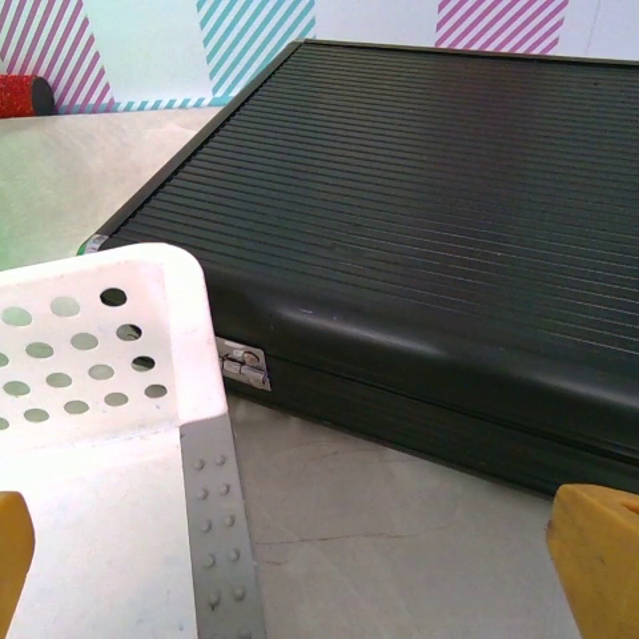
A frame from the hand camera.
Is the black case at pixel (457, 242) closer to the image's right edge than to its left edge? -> yes
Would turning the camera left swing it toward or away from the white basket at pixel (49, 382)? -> toward
